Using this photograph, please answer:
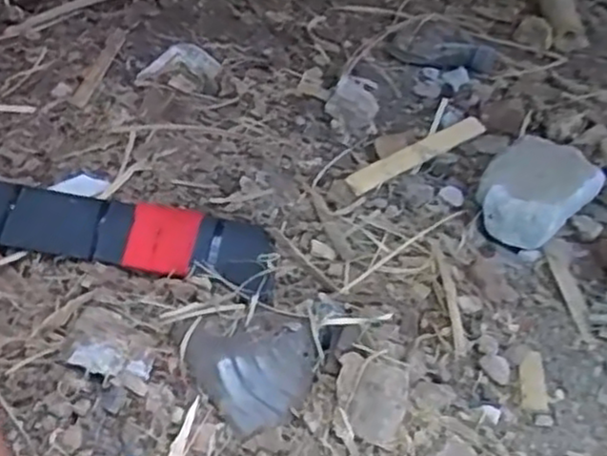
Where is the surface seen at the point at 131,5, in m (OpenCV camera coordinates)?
(-0.211, -0.272, 0.895)

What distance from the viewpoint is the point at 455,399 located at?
508 mm

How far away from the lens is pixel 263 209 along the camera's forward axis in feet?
2.12

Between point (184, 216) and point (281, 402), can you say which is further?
point (184, 216)

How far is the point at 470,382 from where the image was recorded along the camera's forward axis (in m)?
0.52

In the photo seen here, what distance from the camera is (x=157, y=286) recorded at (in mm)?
548

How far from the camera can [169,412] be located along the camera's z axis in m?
0.47

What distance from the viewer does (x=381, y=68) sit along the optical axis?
2.781 ft

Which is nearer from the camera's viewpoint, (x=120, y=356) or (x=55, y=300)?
(x=120, y=356)

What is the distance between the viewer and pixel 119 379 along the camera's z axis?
46.9cm

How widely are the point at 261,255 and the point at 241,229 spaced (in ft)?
0.11

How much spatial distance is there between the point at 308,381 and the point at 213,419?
0.07 m

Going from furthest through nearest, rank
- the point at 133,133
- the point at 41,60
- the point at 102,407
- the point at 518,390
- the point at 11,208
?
the point at 41,60, the point at 133,133, the point at 11,208, the point at 518,390, the point at 102,407

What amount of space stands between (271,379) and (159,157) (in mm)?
276

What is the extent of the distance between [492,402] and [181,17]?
0.60 metres

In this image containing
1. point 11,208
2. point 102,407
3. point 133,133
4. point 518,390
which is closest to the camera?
point 102,407

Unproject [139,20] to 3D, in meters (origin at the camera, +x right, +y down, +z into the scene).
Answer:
(-0.195, -0.247, 0.872)

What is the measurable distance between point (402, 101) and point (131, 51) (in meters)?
0.31

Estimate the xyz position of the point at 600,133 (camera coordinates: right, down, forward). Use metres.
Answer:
(0.300, -0.096, 0.762)

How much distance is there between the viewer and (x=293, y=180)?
678mm

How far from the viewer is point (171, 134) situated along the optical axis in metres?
0.71

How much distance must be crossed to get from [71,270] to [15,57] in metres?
0.35

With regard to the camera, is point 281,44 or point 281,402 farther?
point 281,44
